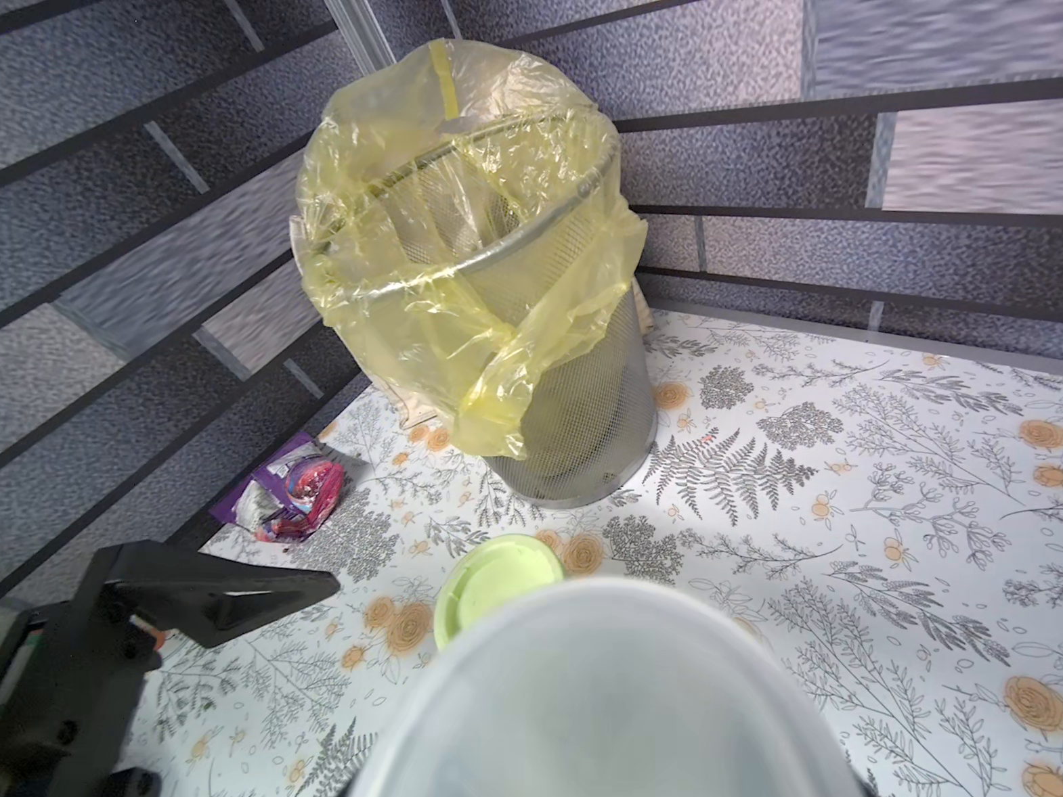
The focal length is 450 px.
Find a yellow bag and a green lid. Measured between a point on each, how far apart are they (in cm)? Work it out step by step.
Yellow bag: at (470, 235), depth ≈ 44.5 cm
Green lid: at (511, 565), depth ≈ 27.7 cm
Offset across the image ≈ 25.8 cm
Depth offset = 44.5 − 27.7 = 16.8 cm
Straight-line distance = √(offset across the image² + depth offset²) = √(25.8² + 16.8²) = 30.8 cm
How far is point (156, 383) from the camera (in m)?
0.530
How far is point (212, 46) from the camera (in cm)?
50.1
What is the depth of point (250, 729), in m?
0.403
